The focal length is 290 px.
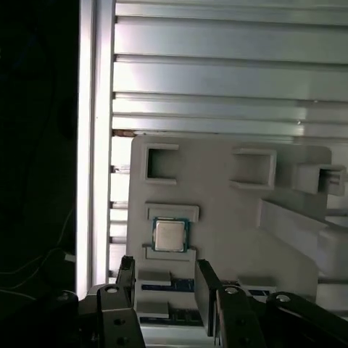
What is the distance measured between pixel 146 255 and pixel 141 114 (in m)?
0.153

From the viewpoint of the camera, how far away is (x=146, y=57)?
1.016 feet

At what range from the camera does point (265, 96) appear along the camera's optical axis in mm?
320

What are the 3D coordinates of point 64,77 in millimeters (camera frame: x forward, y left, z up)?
(1107, 431, 379)

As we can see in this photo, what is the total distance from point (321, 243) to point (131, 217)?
7.34 inches

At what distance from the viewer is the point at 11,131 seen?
3.621 feet

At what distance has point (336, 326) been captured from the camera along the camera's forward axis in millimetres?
90

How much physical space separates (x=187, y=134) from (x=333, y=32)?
7.42 inches

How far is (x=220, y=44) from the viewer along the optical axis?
312 mm

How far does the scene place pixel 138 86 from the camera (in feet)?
1.017

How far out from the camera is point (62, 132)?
1120 millimetres

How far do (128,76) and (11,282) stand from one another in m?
1.194

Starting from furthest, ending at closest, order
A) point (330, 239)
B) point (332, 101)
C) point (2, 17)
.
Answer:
point (2, 17), point (332, 101), point (330, 239)

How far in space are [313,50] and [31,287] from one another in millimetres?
1278

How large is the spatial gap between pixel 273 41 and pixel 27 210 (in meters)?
1.119

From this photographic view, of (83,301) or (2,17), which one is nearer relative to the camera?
(83,301)

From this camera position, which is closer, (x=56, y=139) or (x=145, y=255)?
(x=145, y=255)

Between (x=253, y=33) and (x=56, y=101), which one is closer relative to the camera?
(x=253, y=33)

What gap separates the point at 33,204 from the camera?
1131 millimetres

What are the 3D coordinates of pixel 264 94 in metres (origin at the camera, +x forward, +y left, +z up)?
(0.319, -0.097, 0.086)

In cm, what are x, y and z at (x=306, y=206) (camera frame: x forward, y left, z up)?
(32.6, -14.6, -3.7)

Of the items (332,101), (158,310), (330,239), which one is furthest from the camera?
(332,101)

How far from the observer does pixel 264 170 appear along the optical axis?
0.294 metres
